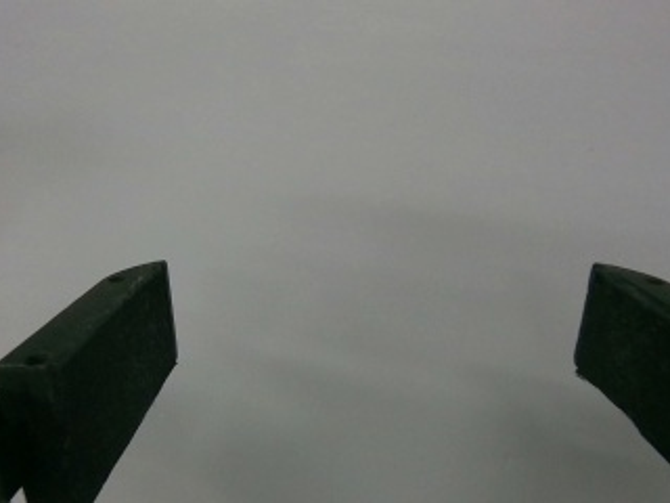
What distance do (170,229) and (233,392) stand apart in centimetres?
6.6

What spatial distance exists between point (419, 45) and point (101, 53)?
169 mm

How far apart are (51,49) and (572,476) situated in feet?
1.00

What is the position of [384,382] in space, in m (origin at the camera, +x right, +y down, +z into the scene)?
(0.012, 0.033, 0.115)

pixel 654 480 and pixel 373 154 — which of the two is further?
pixel 373 154

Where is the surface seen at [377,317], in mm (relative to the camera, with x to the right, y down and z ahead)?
(12, 19, 128)

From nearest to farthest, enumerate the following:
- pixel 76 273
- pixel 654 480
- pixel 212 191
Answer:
1. pixel 654 480
2. pixel 76 273
3. pixel 212 191

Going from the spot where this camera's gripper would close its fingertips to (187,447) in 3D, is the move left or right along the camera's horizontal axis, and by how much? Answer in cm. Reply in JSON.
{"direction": "left", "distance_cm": 4.4}

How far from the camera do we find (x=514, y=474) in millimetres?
100

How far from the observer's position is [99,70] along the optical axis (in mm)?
232

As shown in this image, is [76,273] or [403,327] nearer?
[403,327]

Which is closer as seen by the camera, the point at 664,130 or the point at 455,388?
the point at 455,388

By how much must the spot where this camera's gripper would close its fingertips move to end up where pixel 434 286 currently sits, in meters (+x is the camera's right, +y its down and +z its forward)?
(0.021, 0.002, 0.021)

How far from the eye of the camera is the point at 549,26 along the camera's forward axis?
228 mm

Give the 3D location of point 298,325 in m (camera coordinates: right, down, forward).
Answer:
(-0.010, 0.021, 0.128)

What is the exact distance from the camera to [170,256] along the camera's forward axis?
0.15m

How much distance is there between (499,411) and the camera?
0.357ft

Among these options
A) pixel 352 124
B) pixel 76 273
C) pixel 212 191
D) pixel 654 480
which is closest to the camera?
pixel 654 480

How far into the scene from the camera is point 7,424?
55 millimetres

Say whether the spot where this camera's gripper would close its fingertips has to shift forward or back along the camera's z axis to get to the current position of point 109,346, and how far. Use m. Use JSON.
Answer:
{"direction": "back", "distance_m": 0.046}

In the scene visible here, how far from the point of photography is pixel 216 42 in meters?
0.24

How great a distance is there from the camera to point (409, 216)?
151mm

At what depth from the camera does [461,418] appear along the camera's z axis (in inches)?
4.27

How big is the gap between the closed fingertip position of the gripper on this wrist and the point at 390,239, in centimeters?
3.6

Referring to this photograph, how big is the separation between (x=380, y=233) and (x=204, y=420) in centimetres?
7.5

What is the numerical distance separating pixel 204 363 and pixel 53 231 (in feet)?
0.27

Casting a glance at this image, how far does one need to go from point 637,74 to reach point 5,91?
29.8cm
